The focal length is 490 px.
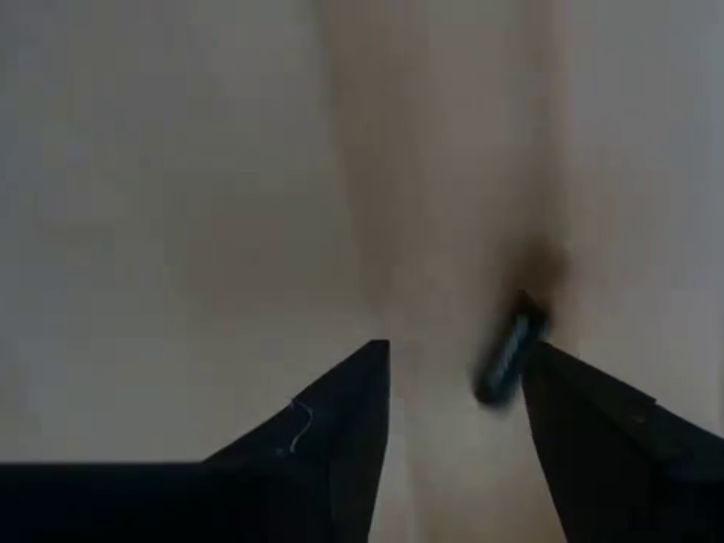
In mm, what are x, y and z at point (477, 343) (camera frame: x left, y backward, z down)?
(-30, -123, 18)

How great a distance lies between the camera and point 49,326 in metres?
0.126

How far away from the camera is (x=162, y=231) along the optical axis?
117mm

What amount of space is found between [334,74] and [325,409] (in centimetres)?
7.0

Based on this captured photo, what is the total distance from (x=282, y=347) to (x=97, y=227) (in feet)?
0.166

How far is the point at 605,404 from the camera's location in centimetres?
6.9

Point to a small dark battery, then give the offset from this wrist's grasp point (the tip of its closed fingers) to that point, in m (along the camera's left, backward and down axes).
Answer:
(507, 355), offset (-0.017, -0.016, 0.002)

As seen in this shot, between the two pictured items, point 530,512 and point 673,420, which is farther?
point 530,512

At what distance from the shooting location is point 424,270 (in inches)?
4.62

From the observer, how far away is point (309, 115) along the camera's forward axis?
108mm

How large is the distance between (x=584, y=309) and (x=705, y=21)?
0.224 feet

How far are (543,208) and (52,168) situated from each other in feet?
0.363

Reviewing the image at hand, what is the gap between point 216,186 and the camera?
0.113m

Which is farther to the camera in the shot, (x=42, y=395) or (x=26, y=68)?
(x=42, y=395)

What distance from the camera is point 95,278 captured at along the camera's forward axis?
0.122 m

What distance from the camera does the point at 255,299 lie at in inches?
4.79

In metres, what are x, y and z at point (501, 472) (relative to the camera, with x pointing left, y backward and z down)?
(-0.040, -0.135, 0.057)

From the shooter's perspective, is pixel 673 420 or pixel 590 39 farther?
pixel 590 39
